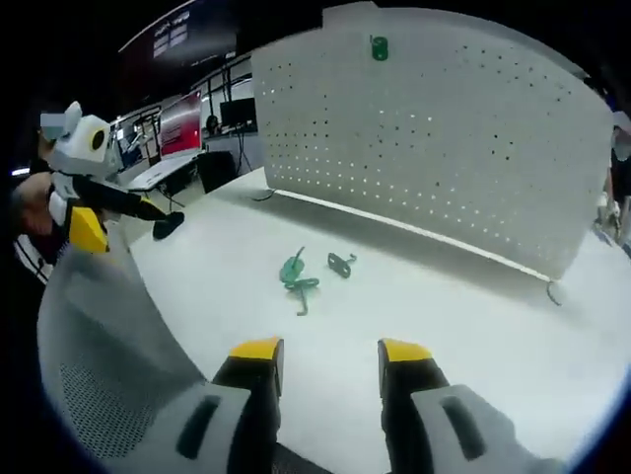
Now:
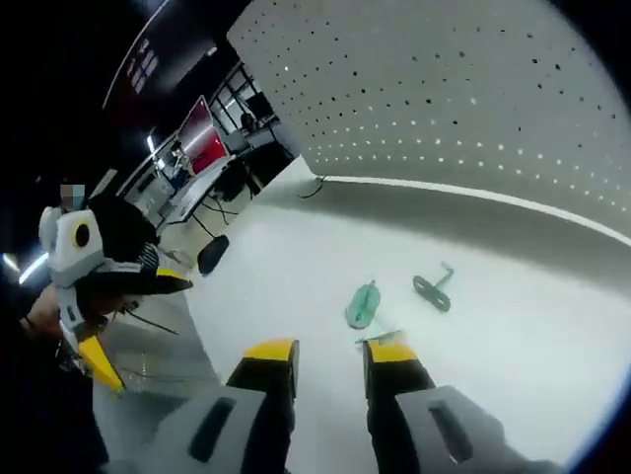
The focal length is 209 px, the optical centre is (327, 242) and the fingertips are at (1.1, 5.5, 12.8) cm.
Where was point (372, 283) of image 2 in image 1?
[298, 255]
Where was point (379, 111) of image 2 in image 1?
[335, 151]
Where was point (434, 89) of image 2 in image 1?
[389, 148]
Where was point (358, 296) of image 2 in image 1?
[288, 263]
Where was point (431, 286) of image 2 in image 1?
[340, 260]
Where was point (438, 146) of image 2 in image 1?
[377, 187]
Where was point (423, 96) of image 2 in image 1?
[379, 150]
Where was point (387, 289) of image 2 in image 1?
[310, 261]
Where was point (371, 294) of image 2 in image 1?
[297, 262]
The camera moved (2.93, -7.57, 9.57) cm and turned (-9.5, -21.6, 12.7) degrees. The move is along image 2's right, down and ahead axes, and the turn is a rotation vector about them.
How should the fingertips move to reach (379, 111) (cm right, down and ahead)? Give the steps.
Match in image 1: (335, 151)
Lens distortion: too large to triangulate
Depth by eye ≈ 21.8 cm
Right of the camera ≈ 6.4 cm
Down from the camera ≈ -16.4 cm
Offset = (right, down, depth) - fingertips = (6.4, -16.4, 21.8) - (1.1, 5.5, 12.8) = (5.3, -21.9, 9.0) cm
If I closed now, would that point be between the fingertips? no
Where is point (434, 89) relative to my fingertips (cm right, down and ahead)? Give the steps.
Match in image 1: (389, 148)
Lens distortion: too large to triangulate
Depth by eye ≈ 15.1 cm
Right of the camera ≈ 11.0 cm
Down from the camera ≈ -15.8 cm
Offset = (right, down, depth) - fingertips = (11.0, -15.8, 15.1) - (1.1, 5.5, 12.8) = (9.9, -21.3, 2.3) cm
If I closed now, would that point be between the fingertips? no
